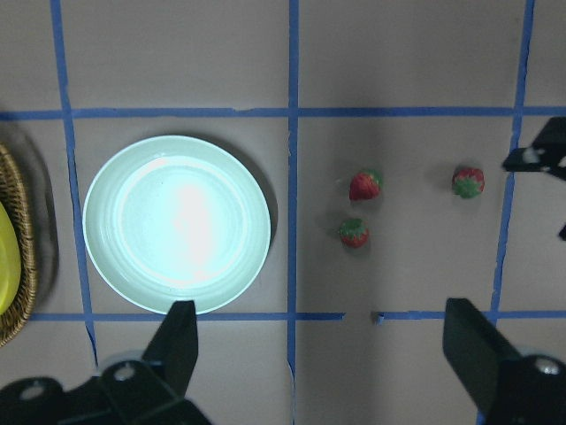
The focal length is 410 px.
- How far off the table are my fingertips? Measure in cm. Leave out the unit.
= 30.1
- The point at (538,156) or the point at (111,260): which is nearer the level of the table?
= point at (111,260)
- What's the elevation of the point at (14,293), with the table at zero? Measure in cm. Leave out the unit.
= 3.5
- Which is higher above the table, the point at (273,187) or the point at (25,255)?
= point at (25,255)
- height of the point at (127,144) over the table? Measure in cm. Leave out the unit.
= 0.0
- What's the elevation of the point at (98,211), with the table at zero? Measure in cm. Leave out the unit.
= 1.7
